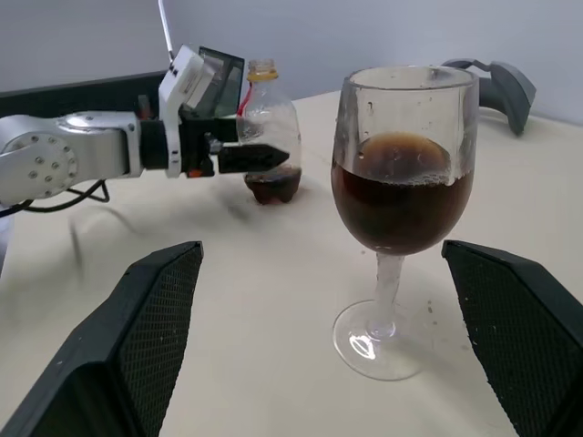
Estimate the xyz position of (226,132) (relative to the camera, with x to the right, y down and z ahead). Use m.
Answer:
(-0.057, -0.085, 0.364)

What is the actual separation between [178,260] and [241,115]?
300 mm

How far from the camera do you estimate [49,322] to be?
28.0cm

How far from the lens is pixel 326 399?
21.2 centimetres

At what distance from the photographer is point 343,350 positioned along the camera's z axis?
0.239m

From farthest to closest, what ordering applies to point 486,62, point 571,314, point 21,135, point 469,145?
1. point 486,62
2. point 21,135
3. point 469,145
4. point 571,314

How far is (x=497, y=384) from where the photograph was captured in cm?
7.9

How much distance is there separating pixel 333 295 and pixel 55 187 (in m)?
0.246

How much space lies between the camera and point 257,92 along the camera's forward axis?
34.8 centimetres

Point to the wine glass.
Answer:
(401, 218)

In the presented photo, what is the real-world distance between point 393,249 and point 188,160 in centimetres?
24.5

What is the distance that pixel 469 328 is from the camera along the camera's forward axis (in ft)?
0.298

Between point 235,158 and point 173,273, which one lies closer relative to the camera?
point 173,273

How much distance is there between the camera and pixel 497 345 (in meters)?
0.078

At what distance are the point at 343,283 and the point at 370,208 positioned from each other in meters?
0.138

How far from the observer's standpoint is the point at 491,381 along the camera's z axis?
0.081 m

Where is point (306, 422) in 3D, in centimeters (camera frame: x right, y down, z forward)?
(1.3, 11.5, 20.1)

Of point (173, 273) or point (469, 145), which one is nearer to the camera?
point (173, 273)
